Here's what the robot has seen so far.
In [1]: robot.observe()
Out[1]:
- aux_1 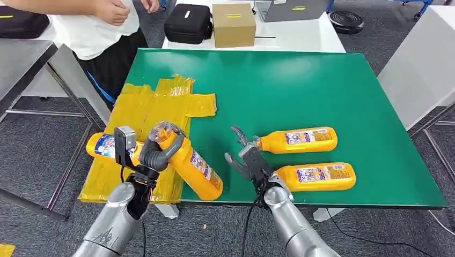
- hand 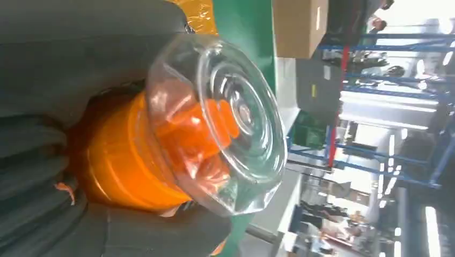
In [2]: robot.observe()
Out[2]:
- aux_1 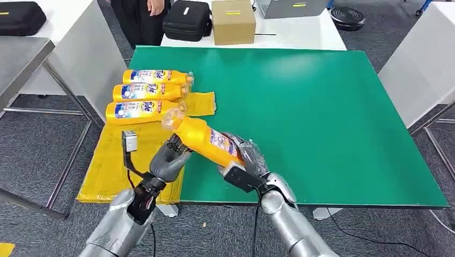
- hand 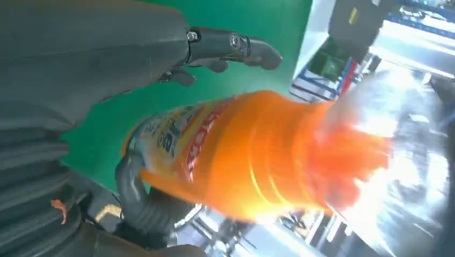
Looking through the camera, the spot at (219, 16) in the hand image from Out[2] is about 417 millimetres away.
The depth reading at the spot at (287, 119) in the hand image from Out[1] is 1111 millimetres.
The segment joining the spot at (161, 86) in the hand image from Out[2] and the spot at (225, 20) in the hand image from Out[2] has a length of 182 millimetres.
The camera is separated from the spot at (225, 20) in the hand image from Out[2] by 434 millimetres.
